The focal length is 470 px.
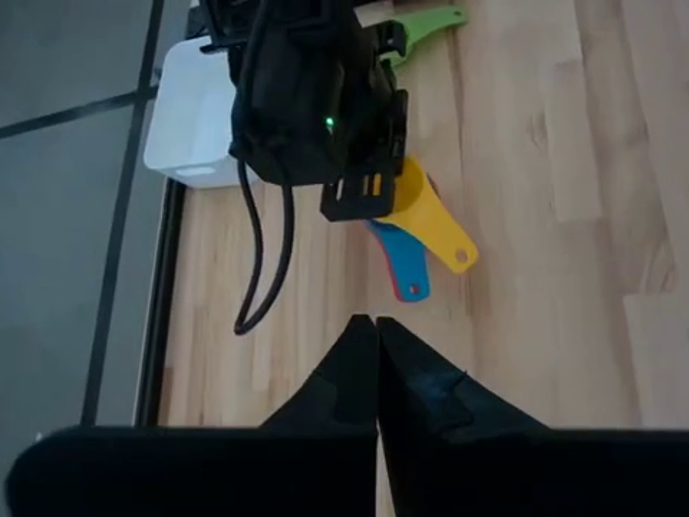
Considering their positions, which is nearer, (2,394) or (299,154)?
(299,154)

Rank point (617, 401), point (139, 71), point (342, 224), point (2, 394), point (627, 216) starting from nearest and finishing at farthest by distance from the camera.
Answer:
point (617, 401) → point (627, 216) → point (342, 224) → point (2, 394) → point (139, 71)

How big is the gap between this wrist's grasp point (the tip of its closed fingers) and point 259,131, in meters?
0.175

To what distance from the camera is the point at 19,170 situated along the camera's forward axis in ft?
7.613

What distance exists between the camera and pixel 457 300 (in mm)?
488

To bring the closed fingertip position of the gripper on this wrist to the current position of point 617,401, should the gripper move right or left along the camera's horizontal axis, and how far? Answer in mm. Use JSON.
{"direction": "right", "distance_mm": 235}

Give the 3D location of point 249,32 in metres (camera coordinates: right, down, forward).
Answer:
(-0.054, -0.128, 0.262)

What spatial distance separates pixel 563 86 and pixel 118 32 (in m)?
2.499

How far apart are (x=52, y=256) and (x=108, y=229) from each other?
329 millimetres

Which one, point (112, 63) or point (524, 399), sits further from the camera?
point (112, 63)

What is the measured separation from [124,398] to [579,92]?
1743 millimetres

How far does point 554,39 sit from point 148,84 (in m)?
2.054

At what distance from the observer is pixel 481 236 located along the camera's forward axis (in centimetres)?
49.7

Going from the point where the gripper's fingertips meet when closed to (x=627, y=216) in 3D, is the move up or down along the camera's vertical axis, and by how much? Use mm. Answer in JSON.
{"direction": "up", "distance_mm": 61}

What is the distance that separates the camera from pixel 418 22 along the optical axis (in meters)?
0.577

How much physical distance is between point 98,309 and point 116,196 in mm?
501

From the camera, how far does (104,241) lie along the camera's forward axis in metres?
1.958

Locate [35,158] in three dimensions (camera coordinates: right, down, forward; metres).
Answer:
(-1.548, -0.498, 2.295)

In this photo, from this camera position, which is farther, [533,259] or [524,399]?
[533,259]

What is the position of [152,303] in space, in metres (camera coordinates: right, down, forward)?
(-0.254, 0.060, 0.611)

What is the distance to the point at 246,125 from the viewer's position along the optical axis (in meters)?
0.246

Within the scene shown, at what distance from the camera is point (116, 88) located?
221.8 cm

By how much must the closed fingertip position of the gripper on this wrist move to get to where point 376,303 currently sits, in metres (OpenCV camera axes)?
(0.026, 0.030, 0.408)

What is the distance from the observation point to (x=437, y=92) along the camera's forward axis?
22.29 inches

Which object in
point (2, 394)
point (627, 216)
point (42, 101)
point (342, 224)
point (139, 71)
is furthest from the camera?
point (42, 101)

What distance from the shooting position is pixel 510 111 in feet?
1.727

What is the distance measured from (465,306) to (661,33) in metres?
0.356
